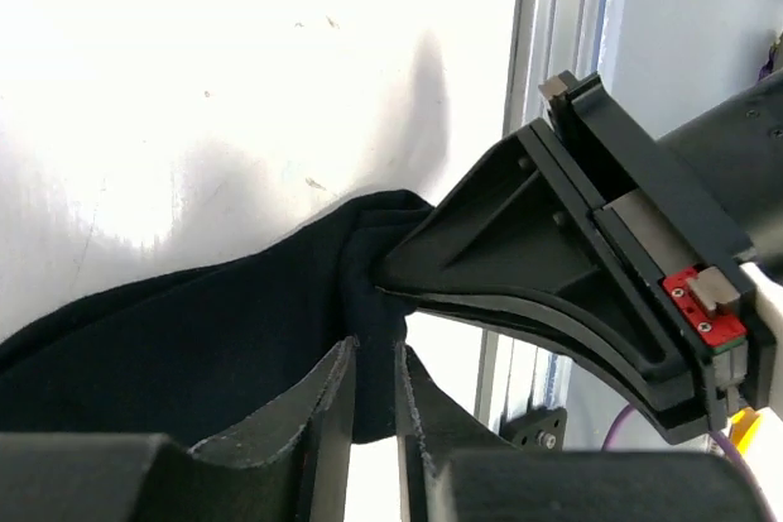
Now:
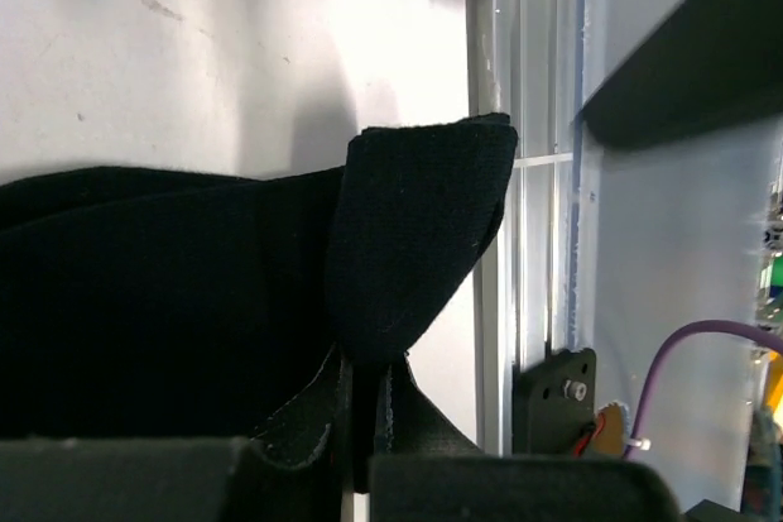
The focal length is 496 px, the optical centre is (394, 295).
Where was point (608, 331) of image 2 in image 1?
[580, 395]
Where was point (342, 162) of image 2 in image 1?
hidden
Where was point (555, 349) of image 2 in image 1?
[535, 405]
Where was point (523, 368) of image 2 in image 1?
[508, 418]
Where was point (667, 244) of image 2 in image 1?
hidden
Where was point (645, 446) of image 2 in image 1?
hidden
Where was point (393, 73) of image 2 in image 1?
hidden
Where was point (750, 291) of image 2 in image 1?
hidden
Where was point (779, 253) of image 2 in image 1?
hidden
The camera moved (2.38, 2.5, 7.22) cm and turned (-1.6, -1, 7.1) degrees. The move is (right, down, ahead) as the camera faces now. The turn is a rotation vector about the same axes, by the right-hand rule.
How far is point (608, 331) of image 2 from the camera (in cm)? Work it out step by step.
In image 1: (580, 395)
Lens distortion: small
Corrected for the turn = (580, 395) rotated by (1.6, 1, -7.1) degrees = (599, 357)
Parallax in y = 357 - 331 = 26 px
Pixels from centre = 357 - 295 = 62 px
Depth = (focal length * move down - pixels from centre * move ahead) / parallax = (496 * 2.5 - 62 * 7.22) / 26 = (1240 - 447.64) / 26 = 792.36 / 26 = 30.5 cm
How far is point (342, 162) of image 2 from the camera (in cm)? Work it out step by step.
In image 1: hidden, so can't triangulate
Depth by eye ≈ 16.0 cm
